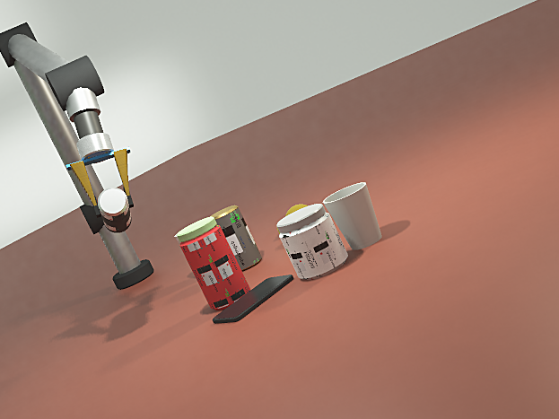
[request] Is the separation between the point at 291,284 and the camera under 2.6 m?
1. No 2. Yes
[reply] 2.
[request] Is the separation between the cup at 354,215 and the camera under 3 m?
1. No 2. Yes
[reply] 2.
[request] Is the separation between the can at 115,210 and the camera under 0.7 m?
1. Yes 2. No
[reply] 2.
